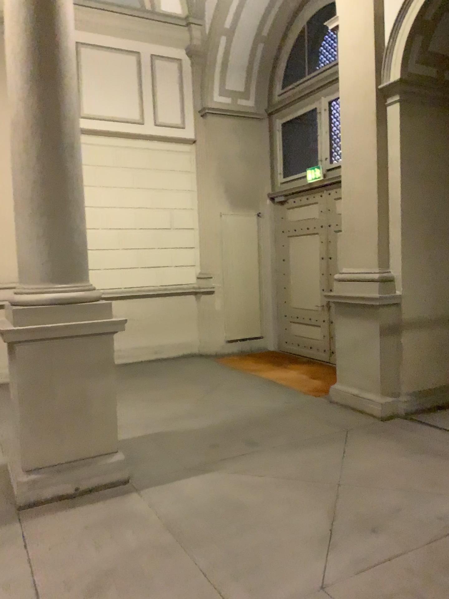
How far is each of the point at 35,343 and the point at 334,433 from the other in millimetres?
2904

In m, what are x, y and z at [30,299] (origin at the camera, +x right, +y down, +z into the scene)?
(-1.41, 0.05, 3.65)

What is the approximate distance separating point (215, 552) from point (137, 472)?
128cm

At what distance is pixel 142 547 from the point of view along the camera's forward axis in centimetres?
303

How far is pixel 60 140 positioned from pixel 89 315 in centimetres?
135

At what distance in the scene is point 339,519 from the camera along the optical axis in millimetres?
3264

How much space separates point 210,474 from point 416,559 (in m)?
1.67

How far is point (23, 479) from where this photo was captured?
3637mm

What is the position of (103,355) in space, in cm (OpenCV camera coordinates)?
(-94, 49, 389)

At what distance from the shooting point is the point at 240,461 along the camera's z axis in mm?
4238

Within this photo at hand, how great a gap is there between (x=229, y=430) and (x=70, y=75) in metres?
3.48

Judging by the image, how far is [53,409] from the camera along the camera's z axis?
12.2 feet

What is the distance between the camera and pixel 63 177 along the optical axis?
3.80m

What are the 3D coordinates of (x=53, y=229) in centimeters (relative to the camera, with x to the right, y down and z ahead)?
(-128, -48, 378)

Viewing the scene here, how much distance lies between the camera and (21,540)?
3.16 meters

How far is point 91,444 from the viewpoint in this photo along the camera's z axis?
3.87m

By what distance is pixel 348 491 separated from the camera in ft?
11.9

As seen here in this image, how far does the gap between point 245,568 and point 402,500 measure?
4.33 ft
